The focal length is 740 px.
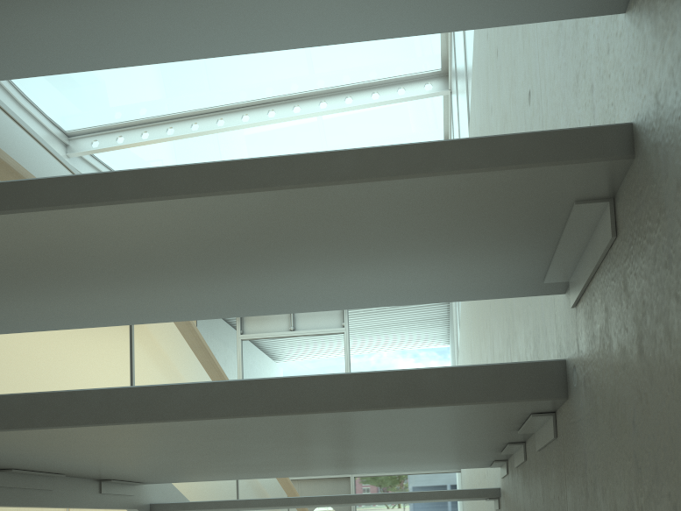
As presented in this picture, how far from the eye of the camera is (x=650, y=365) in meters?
0.74

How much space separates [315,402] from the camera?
1302 millimetres

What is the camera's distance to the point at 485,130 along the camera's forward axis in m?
3.14

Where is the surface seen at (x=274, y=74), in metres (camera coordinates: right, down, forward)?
(-0.69, -1.85, 8.80)

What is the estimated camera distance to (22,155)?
2.63 m

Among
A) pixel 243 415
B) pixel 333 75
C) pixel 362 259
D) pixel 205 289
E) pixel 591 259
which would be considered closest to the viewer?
pixel 591 259

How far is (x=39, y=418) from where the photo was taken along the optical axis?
1367mm

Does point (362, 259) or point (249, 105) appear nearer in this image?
point (362, 259)

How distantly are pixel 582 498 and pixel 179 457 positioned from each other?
1.20 m

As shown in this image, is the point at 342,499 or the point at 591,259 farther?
the point at 342,499

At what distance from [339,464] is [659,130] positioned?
1.88m

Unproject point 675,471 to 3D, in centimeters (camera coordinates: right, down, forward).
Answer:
(31, 19, 65)

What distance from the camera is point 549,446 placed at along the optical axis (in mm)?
1482

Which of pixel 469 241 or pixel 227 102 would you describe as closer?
pixel 469 241

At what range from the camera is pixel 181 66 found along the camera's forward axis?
335 inches

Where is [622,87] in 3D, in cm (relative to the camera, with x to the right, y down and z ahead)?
(31, -18, 88)

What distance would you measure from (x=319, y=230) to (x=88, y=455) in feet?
3.85

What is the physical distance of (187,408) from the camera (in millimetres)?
1333

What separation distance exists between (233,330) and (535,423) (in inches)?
499

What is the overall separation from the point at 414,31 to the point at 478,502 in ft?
15.8

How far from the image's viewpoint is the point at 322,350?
44.4 feet

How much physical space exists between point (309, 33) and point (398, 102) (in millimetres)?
8392

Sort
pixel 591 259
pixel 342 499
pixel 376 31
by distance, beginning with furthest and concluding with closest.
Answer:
pixel 342 499 > pixel 591 259 > pixel 376 31
